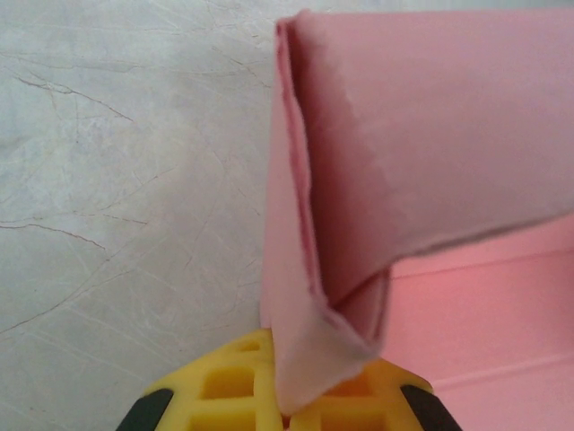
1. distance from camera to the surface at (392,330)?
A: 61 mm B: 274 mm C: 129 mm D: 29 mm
C
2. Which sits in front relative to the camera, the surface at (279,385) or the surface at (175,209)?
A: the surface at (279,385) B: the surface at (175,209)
A
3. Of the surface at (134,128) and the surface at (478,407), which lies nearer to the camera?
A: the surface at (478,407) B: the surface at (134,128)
A
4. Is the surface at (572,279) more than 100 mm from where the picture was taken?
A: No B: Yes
B
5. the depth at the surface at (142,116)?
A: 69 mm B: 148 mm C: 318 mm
B
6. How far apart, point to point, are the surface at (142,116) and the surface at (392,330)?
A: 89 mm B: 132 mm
B
